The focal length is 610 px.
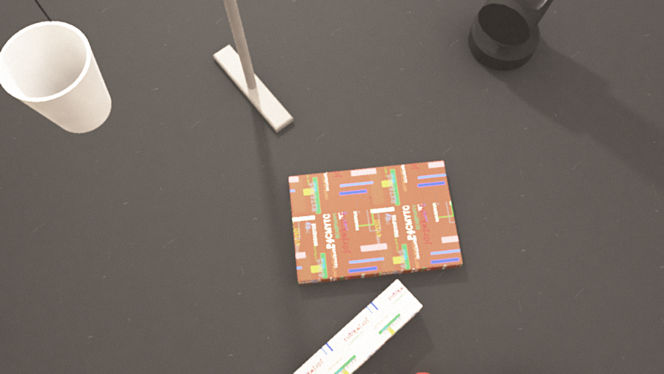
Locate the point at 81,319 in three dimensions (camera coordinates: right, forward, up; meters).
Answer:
(-0.324, 0.781, -0.171)

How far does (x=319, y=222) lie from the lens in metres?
0.806

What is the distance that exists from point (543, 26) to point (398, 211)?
0.387 meters

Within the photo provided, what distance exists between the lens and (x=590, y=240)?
81.1cm

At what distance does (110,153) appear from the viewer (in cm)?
86.5

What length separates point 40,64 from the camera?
0.594 meters

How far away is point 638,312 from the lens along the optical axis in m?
0.776

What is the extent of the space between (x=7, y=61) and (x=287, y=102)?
1.341 ft

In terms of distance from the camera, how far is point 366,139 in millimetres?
868

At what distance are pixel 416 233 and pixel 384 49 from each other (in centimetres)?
29.9

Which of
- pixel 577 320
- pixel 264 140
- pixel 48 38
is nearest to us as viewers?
pixel 48 38

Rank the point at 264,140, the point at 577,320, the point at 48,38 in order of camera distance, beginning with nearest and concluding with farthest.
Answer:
the point at 48,38 < the point at 577,320 < the point at 264,140

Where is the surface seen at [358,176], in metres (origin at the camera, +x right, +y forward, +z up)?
(0.036, 0.829, 0.015)

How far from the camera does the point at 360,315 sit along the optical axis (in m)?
0.743

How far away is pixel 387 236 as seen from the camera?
79.8 cm

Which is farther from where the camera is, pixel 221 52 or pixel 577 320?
pixel 221 52

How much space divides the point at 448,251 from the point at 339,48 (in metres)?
0.353

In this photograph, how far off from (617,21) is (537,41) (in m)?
0.156

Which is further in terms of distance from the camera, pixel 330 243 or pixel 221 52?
pixel 221 52

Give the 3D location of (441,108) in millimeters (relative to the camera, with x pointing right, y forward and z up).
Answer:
(160, 885, 114)

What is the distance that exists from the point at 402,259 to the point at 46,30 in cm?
48.4

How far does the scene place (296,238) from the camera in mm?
798
